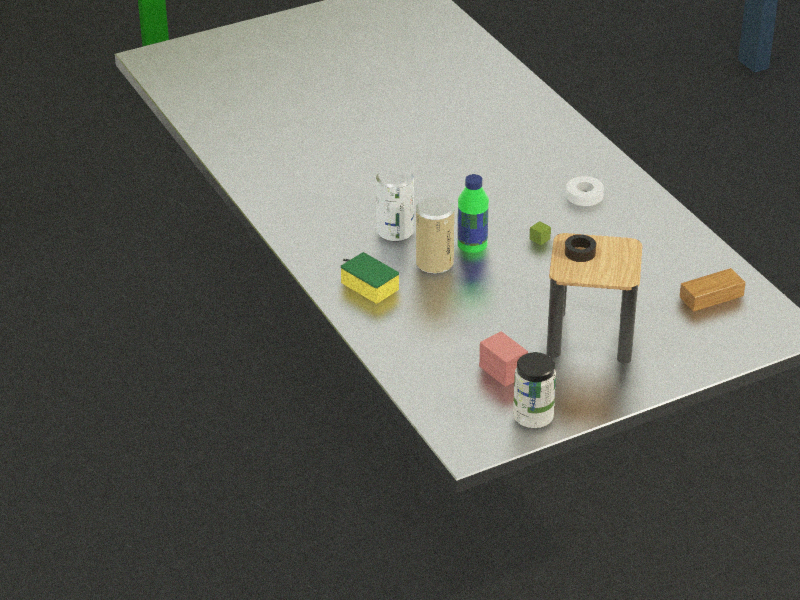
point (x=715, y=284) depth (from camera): 11 ft.
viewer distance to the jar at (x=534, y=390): 10 ft.
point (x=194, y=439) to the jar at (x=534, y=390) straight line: 5 ft.
